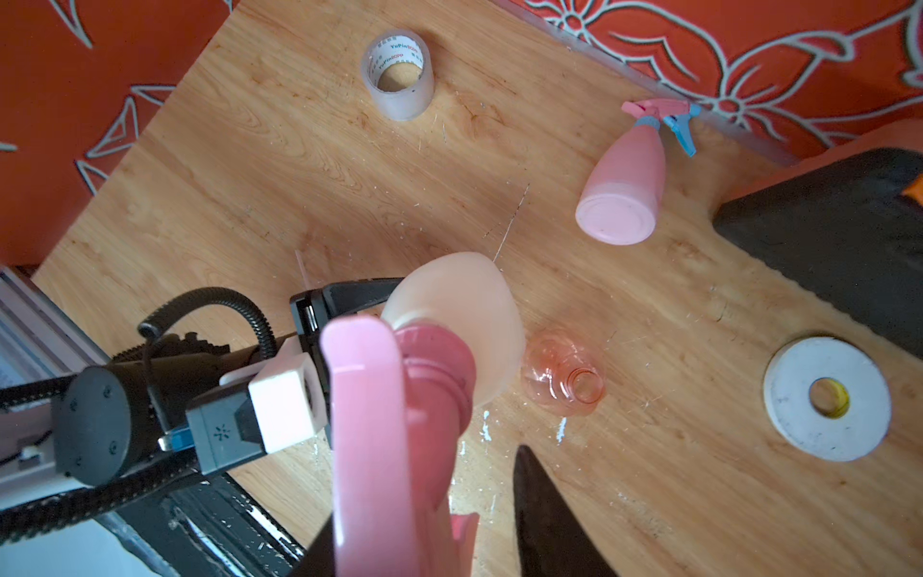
**Question:** What left-right and up-down translation of the end effector aligns it with the pink bottle near (623, 191), leaving depth alone?
**Answer:** Correction is 17.4 centimeters right and 1.7 centimeters up.

**Question:** How much further along its pointing direction must the tool tip go to reach the level of the pink bottle near (623, 191)?
**Answer:** Around 27.5 centimeters to go.

